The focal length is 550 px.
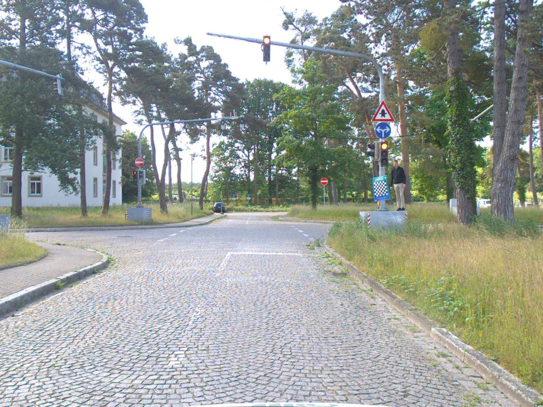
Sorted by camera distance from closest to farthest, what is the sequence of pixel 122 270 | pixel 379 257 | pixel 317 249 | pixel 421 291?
pixel 421 291 → pixel 379 257 → pixel 122 270 → pixel 317 249

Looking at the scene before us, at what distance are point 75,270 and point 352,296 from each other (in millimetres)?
6186

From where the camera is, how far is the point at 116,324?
6960mm

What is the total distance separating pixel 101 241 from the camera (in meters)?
22.5

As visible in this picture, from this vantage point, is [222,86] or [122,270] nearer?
[122,270]

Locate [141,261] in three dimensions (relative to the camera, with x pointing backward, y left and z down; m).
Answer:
(-15.14, 3.61, 1.52)

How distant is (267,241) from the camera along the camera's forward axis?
20.8 m

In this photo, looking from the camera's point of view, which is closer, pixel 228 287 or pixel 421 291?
pixel 421 291

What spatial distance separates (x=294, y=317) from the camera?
736 centimetres

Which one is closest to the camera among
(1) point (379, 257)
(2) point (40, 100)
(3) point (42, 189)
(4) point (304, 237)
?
(1) point (379, 257)

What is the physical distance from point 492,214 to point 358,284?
1051 cm

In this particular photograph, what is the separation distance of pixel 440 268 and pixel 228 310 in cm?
328

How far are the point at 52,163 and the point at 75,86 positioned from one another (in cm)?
690

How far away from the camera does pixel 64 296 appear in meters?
9.67

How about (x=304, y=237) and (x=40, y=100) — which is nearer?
(x=304, y=237)

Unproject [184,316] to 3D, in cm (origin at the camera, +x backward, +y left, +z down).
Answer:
(-729, 115, 144)

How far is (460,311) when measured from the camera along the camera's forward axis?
6922mm

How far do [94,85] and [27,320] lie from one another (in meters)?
32.0

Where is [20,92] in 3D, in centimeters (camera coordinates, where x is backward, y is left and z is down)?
(-3231, 1486, -627)

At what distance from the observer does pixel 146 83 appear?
39220 mm

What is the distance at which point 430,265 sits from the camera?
876 cm

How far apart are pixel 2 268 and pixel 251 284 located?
5.60 metres

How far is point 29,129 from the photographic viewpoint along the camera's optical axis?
3721 cm
